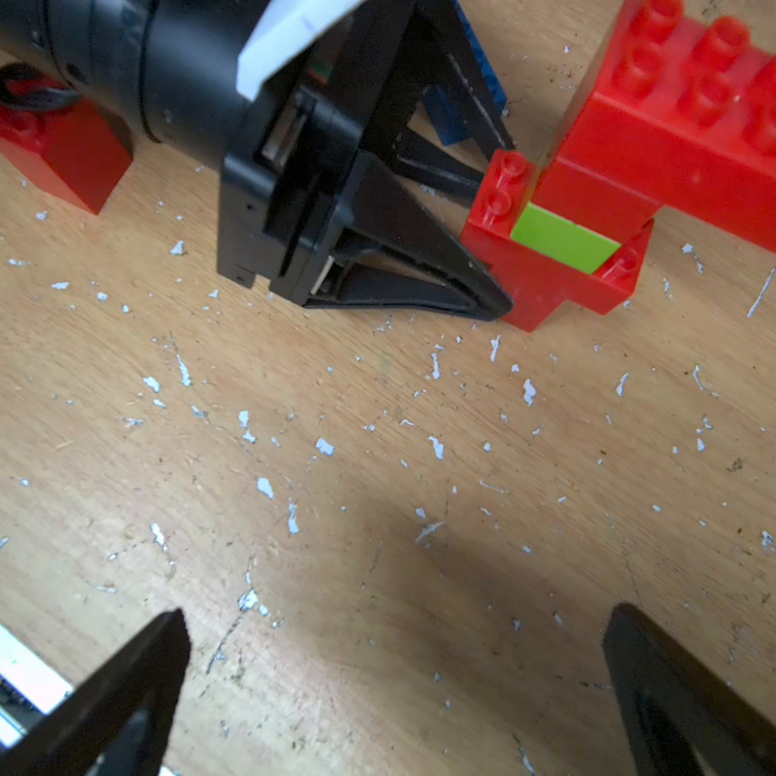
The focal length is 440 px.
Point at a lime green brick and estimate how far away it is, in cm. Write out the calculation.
Pixel: (544, 230)
Endpoints: (517, 220), (606, 260)
Size in the image = √((606 − 517)² + (260 − 220)²) = 98 px
True size ≈ 3.3 cm
Depth = focal length × true size / size in the image = 440 × 3.3 / 98 = 14.8 cm
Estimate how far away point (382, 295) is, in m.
0.17
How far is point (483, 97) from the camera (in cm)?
16.2
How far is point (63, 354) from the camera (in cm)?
19.2
